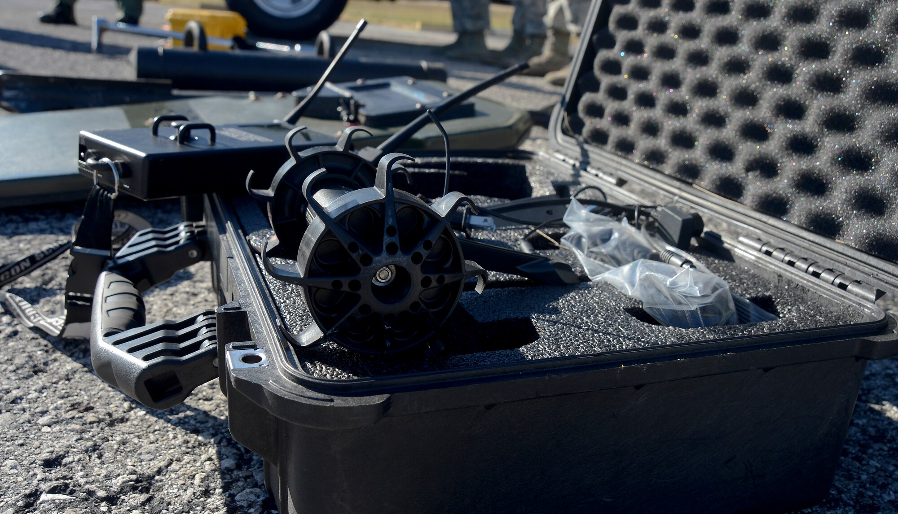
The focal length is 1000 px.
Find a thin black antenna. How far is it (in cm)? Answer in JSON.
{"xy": [447, 106], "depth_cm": 83.6}
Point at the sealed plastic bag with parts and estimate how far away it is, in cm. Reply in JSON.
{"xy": [647, 274], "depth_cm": 70.8}
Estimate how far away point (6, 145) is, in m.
1.108
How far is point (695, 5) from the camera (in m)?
0.876
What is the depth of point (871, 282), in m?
0.702
